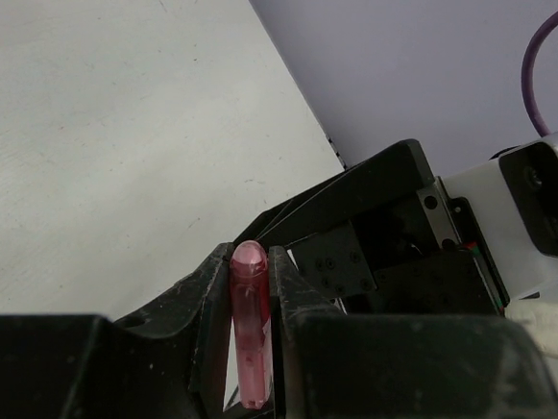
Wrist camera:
Q1. I'd like to know the distance between the point at 112,106 and the translucent pink highlighter at 250,334. Roughly is fine. Say it as you would aloud.
A1. three hundred sixty-nine millimetres

Q2. I'd like to know the distance between the point at 210,269 and the point at 22,234. Roughly is fine. Say it as you would aloud.
A2. two hundred thirty-three millimetres

Q3. I'd like to know the distance between the point at 207,280 and the point at 339,59. Roughly is fine. Say it as you would aloud.
A3. six hundred eight millimetres

Q4. I'd like to know the distance between the point at 184,231 and the point at 34,294. Roughly is fine. Say it as you would aloud.
A4. one hundred fifty-one millimetres

Q5. What depth does the camera see the translucent pink highlighter at 250,334 at? Roughly is fine. Say it as you would aloud.
A5. forty millimetres

Q6. camera to the point at 22,234 distance pls
Roughly is fine. Say it as you would aloud.
A6. two hundred seventy-one millimetres

Q7. what's the gap in depth from the point at 184,231 to the point at 339,59
Roughly is fine. Say it as you would aloud.
A7. two hundred forty-six millimetres

Q8. What's the depth of the point at 112,106 in this frame? Roughly is fine. Say it as you would aloud.
A8. three hundred fifty-five millimetres

